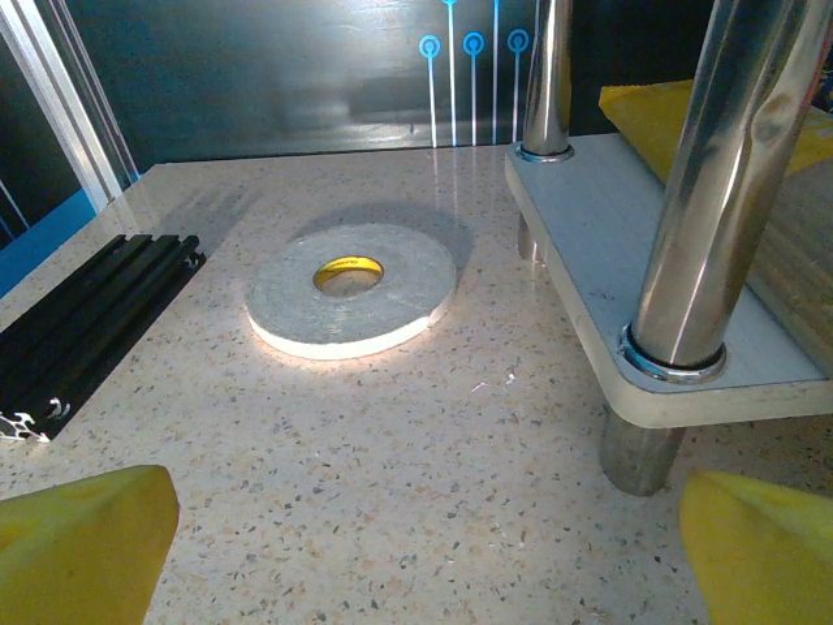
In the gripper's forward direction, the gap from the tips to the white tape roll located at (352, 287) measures 20.6 centimetres.
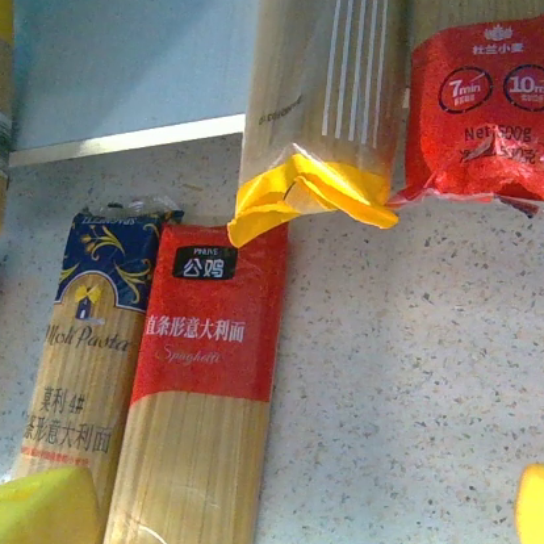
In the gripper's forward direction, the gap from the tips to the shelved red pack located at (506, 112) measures 13.6 centimetres.
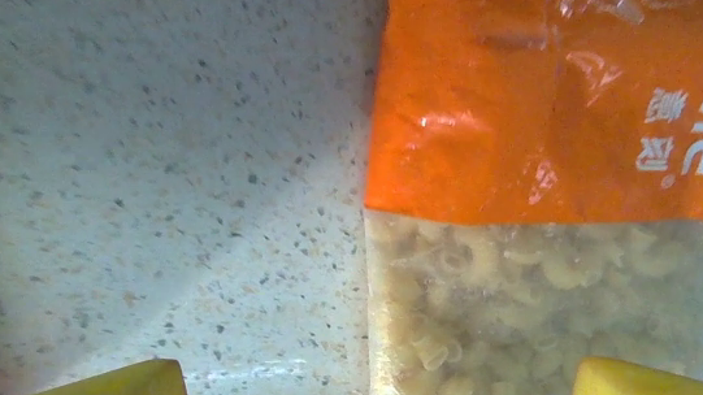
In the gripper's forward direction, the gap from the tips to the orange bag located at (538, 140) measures 8.4 centimetres.
